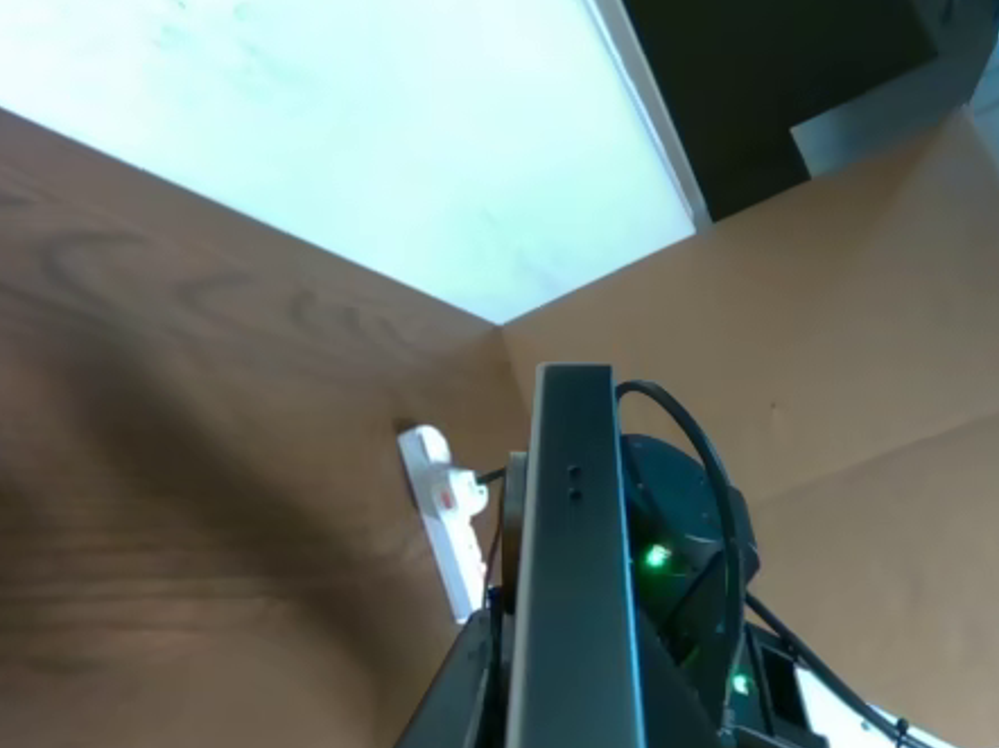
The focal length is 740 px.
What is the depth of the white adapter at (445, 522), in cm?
76.4
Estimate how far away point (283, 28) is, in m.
0.483
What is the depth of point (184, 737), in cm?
41.1
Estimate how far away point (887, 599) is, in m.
0.975
